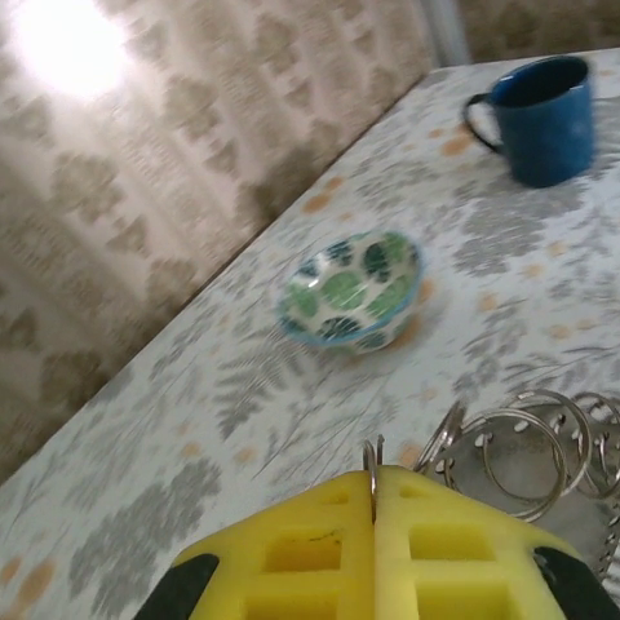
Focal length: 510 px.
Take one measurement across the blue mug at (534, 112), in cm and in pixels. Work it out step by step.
Physical size ≈ 11.5 cm
Edge pixels: (516, 68), (564, 180)
Apparent size = √((564 − 516)² + (180 − 68)²) = 122 px
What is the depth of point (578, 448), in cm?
30.1
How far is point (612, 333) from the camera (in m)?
0.33
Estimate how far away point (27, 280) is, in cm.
47.0
